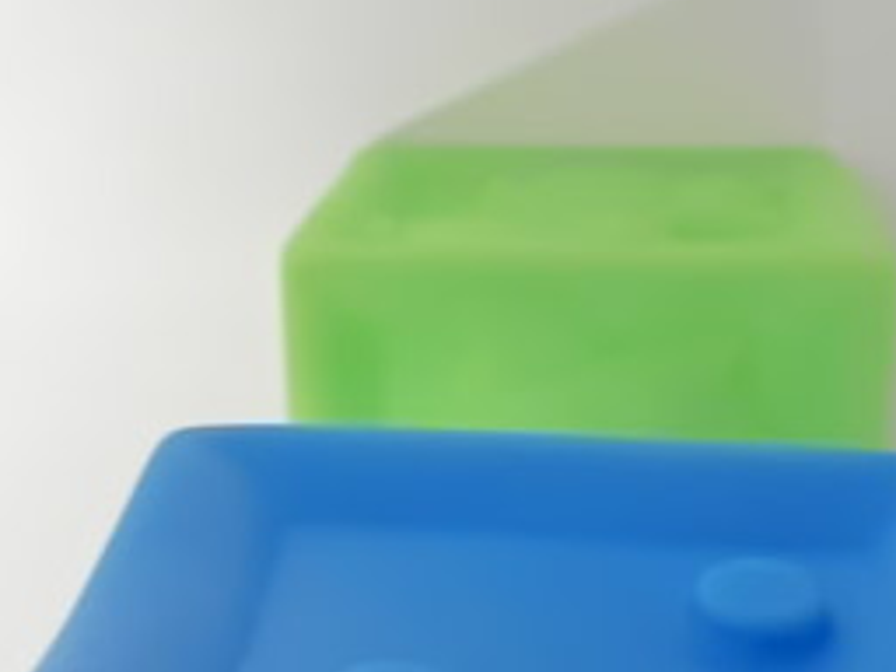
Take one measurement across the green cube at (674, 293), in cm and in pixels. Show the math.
Physical span ≈ 5.2 cm
Edge pixels: (284, 290), (893, 296)
Span in the image = √((893 − 284)² + (296 − 290)²) = 609 px
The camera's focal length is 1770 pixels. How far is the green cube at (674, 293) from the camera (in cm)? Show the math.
Distance from the camera = focal length × physical span ÷ span in the image = 1770 × 5.2 ÷ 609 = 15.1 cm
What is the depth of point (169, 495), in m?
0.10
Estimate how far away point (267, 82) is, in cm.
19.7
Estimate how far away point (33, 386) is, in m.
0.21
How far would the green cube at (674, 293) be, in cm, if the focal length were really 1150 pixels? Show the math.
Distance from the camera = focal length × physical span ÷ span in the image = 1150 × 5.2 ÷ 609 = 9.8 cm
